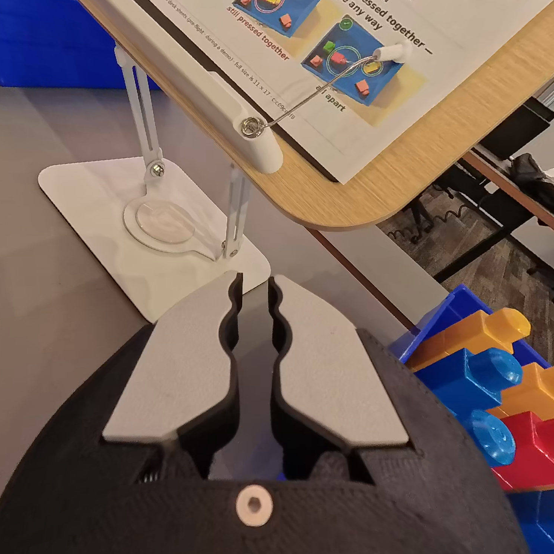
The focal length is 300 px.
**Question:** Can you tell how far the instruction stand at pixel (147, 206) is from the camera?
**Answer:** Looks like 32.1 cm.

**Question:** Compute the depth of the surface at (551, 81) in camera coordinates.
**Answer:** The camera is 325.9 cm from the surface at (551, 81).

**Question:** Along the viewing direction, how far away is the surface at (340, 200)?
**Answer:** It's roughly 16.6 cm from the lens.

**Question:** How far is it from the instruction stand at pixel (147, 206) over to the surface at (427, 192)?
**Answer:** The distance is about 391.7 cm.

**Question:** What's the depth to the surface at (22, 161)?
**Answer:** 29.6 cm or so.

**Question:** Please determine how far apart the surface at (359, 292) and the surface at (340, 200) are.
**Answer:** About 27.8 cm, straight-line.

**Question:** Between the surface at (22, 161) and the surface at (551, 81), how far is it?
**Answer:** Approximately 448.8 cm.

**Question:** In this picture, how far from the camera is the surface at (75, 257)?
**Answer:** It's about 25.7 cm away.

